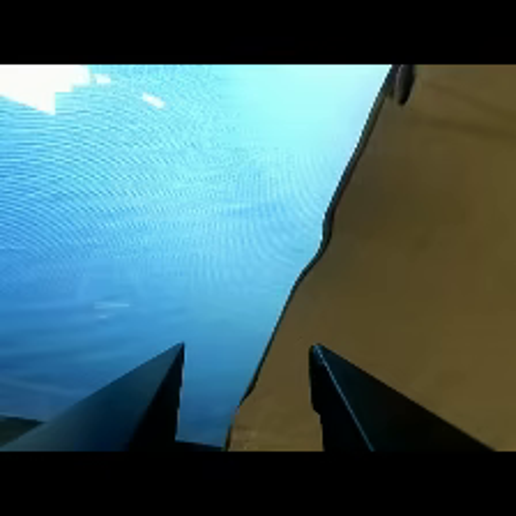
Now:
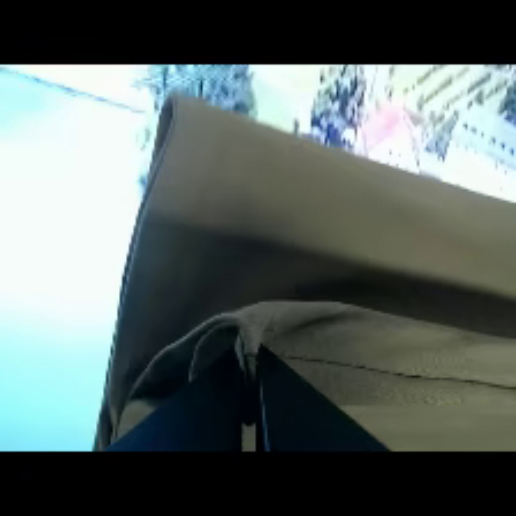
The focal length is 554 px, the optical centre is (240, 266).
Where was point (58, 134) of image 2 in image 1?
out of view
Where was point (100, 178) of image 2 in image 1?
out of view
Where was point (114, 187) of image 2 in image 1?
out of view
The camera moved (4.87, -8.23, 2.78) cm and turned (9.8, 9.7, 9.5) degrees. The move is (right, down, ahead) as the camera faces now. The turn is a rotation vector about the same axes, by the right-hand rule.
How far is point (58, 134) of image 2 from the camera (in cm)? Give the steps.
Same point in image 1: out of view, so can't triangulate
Estimated depth ≈ 21.3 cm
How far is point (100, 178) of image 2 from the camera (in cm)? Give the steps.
Same point in image 1: out of view, so can't triangulate
Estimated depth ≈ 22.3 cm
